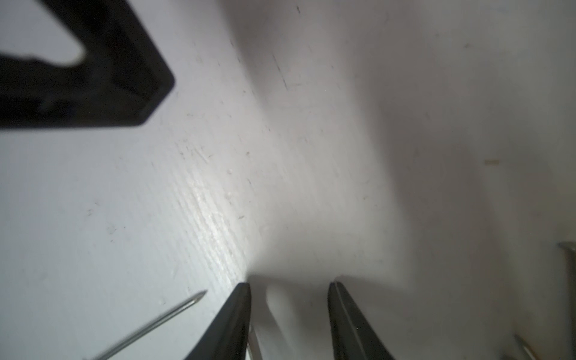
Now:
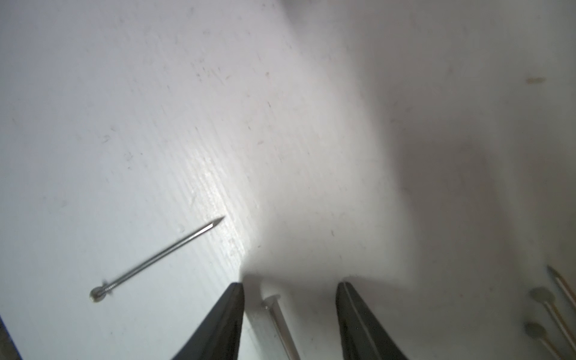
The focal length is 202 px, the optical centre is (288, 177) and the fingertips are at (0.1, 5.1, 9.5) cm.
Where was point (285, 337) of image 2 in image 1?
out of view
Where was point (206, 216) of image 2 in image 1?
[188, 288]
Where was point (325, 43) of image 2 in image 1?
[301, 127]
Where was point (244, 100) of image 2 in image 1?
[225, 176]
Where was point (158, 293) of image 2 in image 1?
out of view
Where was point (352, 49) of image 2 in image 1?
[327, 132]
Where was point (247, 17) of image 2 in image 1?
[229, 101]
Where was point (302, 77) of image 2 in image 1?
[280, 157]
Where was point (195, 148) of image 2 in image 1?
[178, 221]
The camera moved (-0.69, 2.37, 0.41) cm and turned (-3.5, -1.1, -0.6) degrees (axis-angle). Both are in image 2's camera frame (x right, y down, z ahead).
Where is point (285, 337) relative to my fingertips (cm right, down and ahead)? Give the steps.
Match in image 1: out of view, so can't triangulate
Depth ≈ 9.3 cm
Right of the camera ≈ -0.1 cm
Down from the camera ≈ 6.8 cm
Offset = (right, down, depth) - fingertips = (-0.1, 6.8, 9.3) - (0.1, 5.1, 9.5) = (-0.2, 1.7, -0.2) cm
Between the fingers? maybe
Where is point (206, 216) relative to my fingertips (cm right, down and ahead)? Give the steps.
Match in image 1: (188, 288)
Lens distortion: small, but non-square pixels can throw off triangulation
Depth ≈ 8.9 cm
Right of the camera = (x - centre x) · depth / focal length = (206 - 288) · 8.9 / 202 = -3.6 cm
Down from the camera = (y - centre y) · depth / focal length = (216 - 177) · 8.9 / 202 = 1.7 cm
Offset = (right, down, depth) - fingertips = (-3.6, 1.7, 8.9) - (0.1, 5.1, 9.5) = (-3.7, -3.4, -0.6) cm
Between the fingers? no
